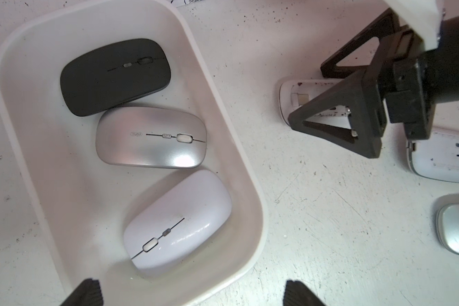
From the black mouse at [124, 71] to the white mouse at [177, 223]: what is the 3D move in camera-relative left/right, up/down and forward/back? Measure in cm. right: 5.6, down: 14.0, back: 1.7
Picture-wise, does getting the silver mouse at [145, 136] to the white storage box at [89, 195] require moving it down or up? down
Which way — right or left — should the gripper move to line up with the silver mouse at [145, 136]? left
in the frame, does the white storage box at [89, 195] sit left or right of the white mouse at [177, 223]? left
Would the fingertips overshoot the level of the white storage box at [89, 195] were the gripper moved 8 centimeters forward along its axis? no
